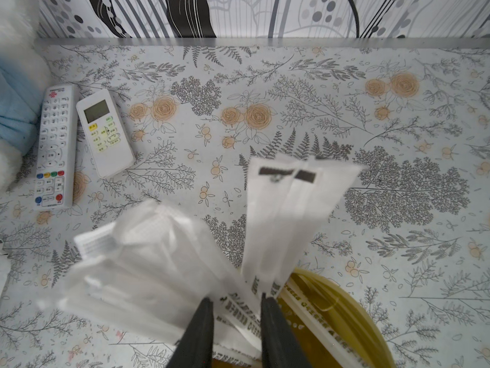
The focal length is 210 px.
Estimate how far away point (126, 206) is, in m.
0.30
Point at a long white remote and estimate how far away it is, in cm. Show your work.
Location: (54, 183)
Edges: (52, 209), (60, 85)
Span in pixels = √((60 − 52)² + (209 − 85)²) = 124 px
Real span ≈ 17.8 cm
Distance = focal length × real span ÷ span in pixels = 210 × 17.8 ÷ 124 = 30.1 cm
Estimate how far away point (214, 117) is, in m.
0.32
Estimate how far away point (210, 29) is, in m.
0.36
